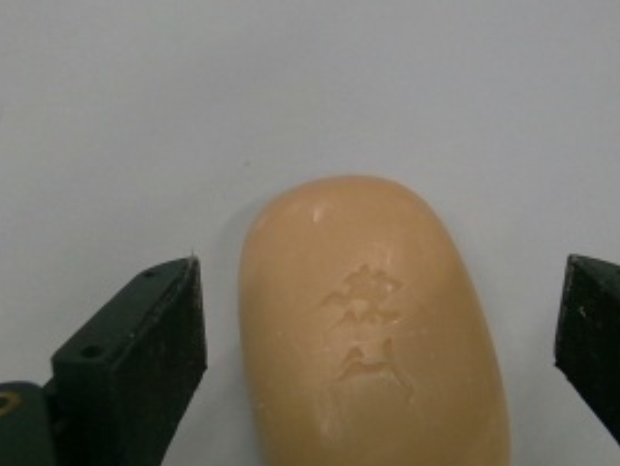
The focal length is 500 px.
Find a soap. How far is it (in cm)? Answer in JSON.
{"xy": [372, 367], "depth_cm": 10.4}
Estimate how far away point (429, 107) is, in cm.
16.2
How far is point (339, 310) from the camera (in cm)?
10.9
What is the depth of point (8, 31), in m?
0.17
